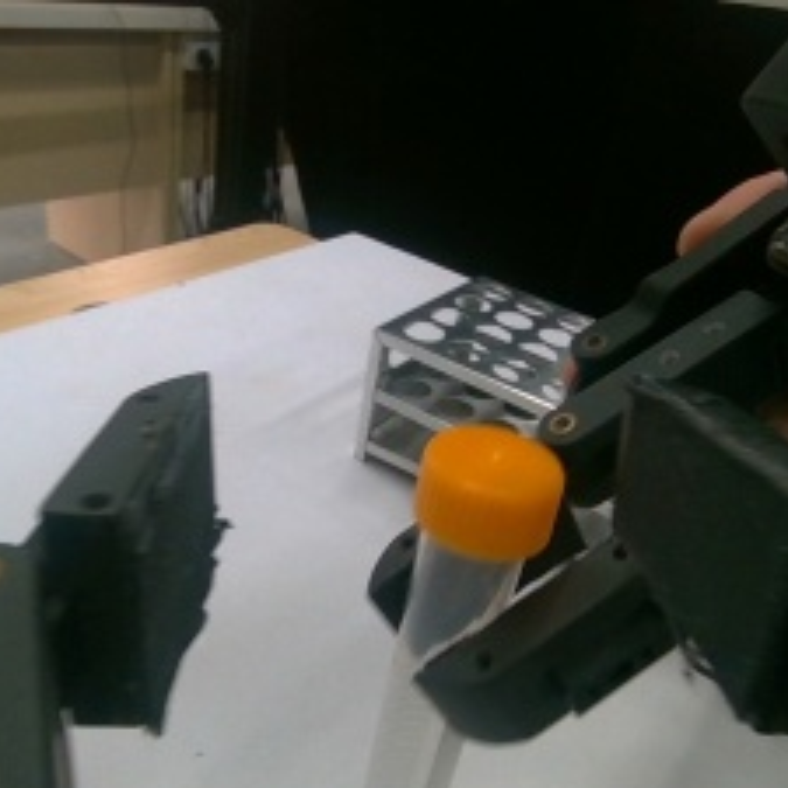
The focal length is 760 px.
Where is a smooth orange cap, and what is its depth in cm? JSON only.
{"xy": [492, 481], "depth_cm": 10.5}
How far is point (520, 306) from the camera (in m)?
0.38
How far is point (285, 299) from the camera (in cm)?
53.9
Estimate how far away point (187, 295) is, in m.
0.52
